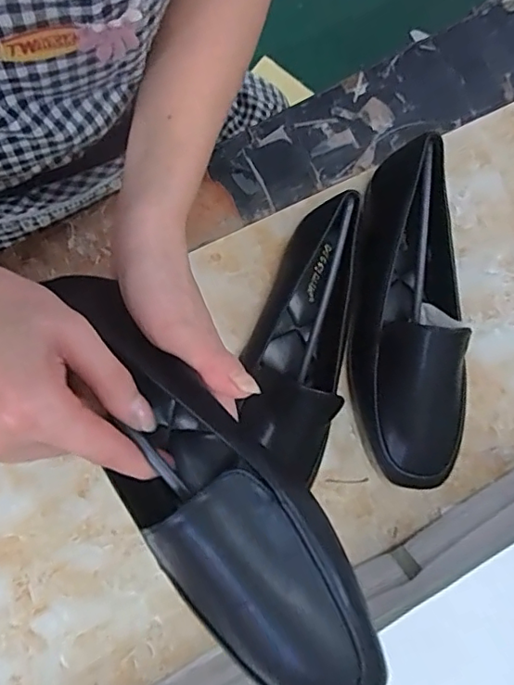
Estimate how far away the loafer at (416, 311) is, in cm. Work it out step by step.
Edge pixels: (422, 134), (403, 487)
Real size: about 25.9 cm
Size in pixels = sqrt((422 - 403)^2 + (487 - 134)^2) = 354 px
Focal length: about 550 px
Distance = focal length * real size / size in pixels = 550 * 25.9 / 354 = 40.2 cm
